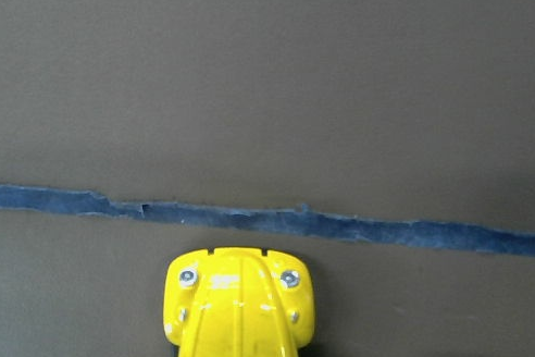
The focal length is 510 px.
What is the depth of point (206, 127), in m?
0.17
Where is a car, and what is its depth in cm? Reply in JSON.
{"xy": [237, 302], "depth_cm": 15.5}
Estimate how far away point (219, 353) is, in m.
0.15
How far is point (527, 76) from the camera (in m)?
0.15
